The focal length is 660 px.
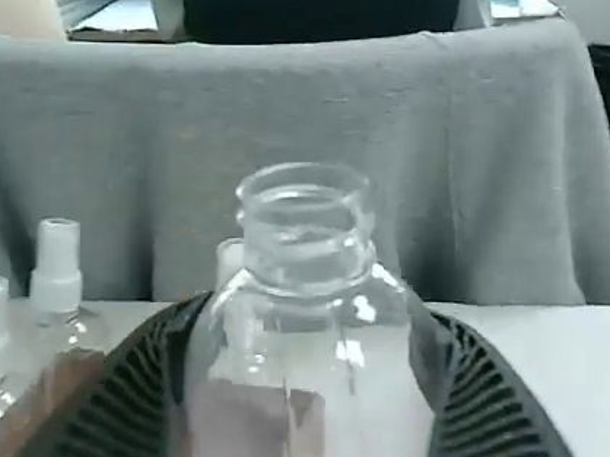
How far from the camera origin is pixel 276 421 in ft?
0.37

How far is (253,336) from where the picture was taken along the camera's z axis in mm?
113

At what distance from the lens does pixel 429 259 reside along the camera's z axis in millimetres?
553

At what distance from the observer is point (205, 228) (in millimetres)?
521

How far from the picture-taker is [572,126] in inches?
19.75

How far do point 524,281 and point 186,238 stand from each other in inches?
11.07

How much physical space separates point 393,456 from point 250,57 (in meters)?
0.38

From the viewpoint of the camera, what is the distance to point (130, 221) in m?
0.53

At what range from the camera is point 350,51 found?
0.46 m

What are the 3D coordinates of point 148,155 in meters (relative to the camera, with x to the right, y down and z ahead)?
(-0.116, -0.054, 0.492)

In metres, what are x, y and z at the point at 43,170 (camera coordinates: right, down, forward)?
(-0.202, -0.045, 0.515)

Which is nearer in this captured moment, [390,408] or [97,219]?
[390,408]

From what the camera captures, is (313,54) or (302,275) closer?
(302,275)

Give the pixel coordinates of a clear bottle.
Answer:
(302,368)

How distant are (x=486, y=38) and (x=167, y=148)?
0.803ft

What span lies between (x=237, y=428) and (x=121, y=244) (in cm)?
46.3

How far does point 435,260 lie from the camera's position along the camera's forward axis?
0.55 metres

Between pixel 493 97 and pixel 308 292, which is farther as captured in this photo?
pixel 493 97
